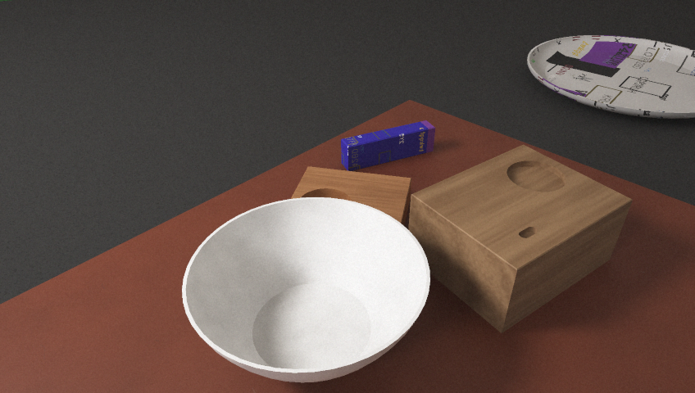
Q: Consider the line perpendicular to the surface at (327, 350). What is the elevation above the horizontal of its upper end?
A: Approximately 90 degrees.
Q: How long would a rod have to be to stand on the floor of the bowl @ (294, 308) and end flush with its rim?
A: Approximately 41 mm.
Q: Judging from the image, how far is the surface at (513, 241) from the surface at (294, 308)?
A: Approximately 118 mm.
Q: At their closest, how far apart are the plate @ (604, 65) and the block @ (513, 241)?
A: Approximately 158 mm.
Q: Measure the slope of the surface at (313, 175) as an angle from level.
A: Approximately 0 degrees.
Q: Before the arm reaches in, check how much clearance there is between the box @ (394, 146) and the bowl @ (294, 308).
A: Approximately 99 mm.
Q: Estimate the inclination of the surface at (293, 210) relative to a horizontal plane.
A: Approximately 69 degrees.
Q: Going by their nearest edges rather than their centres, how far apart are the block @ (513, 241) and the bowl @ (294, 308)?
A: Approximately 22 mm.
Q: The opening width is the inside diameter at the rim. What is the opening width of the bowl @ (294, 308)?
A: Approximately 111 mm.
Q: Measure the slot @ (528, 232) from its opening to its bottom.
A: Approximately 3 mm.
